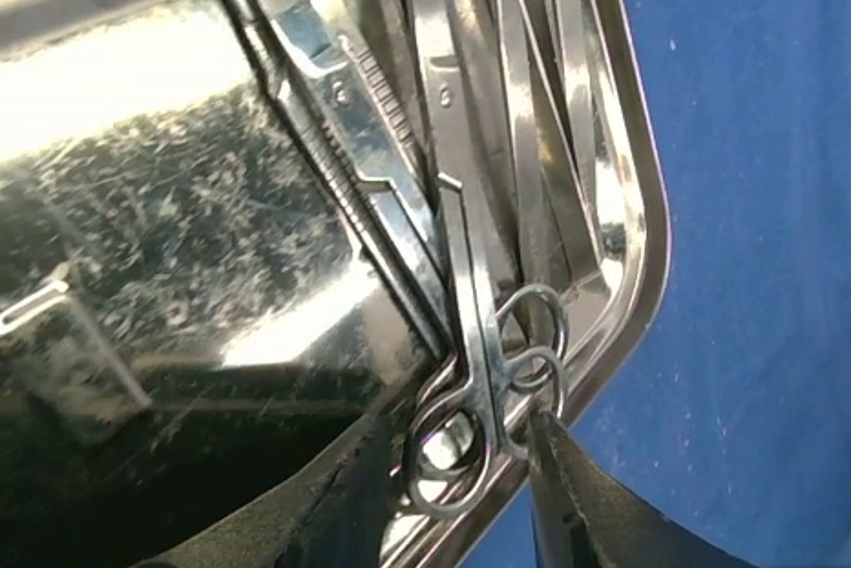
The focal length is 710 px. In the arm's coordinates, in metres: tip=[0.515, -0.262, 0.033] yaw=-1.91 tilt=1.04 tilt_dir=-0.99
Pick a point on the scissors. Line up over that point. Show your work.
Scissors: pixel (472, 386)
Where the gripper would land: (423, 410)
Gap right in the image ≈ 0.013 m
Gap up in the image ≈ 0.005 m
Image right, in the arm's axes = (cos(yaw), sin(yaw)) = (cos(-1.91), sin(-1.91)) = (-0.333, -0.943)
Image up, in the arm's axes = (-sin(yaw), cos(yaw)) = (0.943, -0.333)
Move = gap right × image right + gap up × image up = 0.013 × (-0.333, -0.943) + 0.005 × (0.943, -0.333) = (0.000, -0.014) m
New position = tip + move = (0.515, -0.262) + (0.000, -0.014) = (0.515, -0.276) m
Distance to move = √(0.000² + (-0.014)²) = 0.014 m
Lined up before the move (within 0.02 m)? 0.014 < 0.02, so yes
